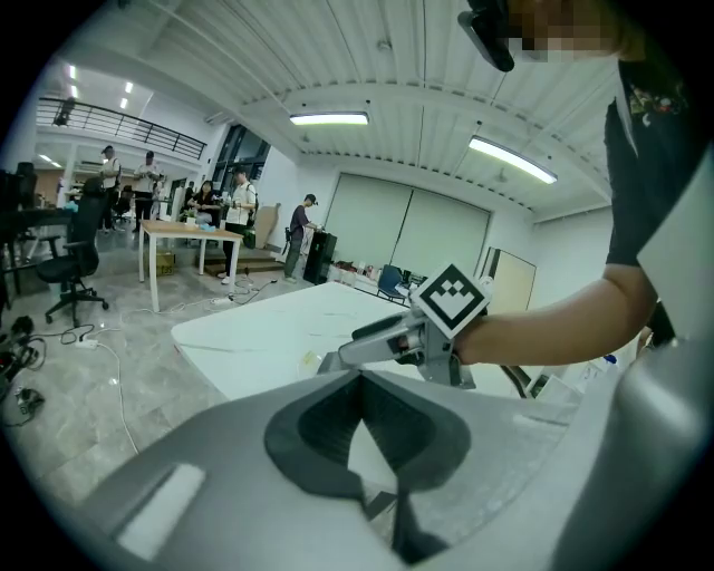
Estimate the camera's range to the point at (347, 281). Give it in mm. Roughly 3316 mm from the viewpoint.
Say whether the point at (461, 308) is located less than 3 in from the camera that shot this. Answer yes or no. No.
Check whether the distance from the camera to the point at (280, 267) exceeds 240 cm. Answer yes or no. Yes.
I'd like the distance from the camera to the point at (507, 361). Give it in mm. It's roughly 156 mm from the lens.
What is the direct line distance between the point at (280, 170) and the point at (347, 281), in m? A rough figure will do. Looks like 3.64 m.
